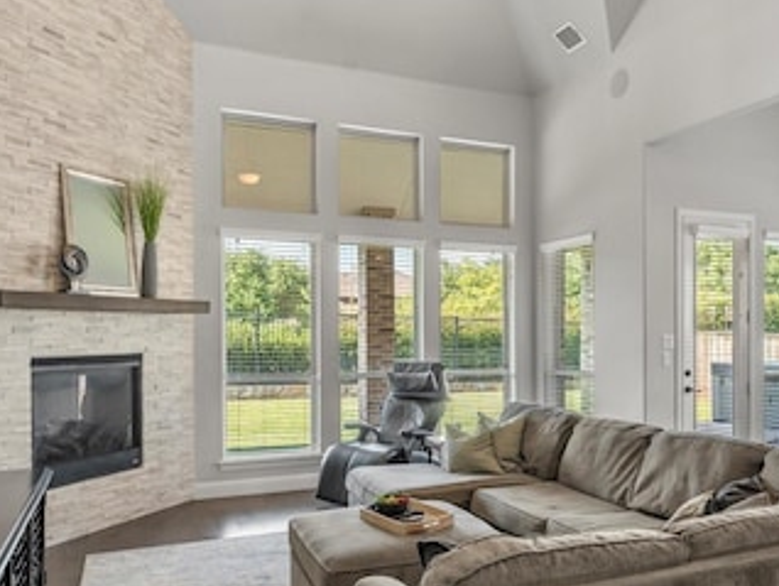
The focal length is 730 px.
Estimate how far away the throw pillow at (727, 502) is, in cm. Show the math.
Endpoints: (668, 519), (775, 496)
True size ~ 41.2 cm
Size in pixels = sqrt((775 - 668)**2 + (519 - 496)**2) = 109 px
Depth = focal length * true size / size in pixels = 730 * 41.2 / 109 = 275.9 cm
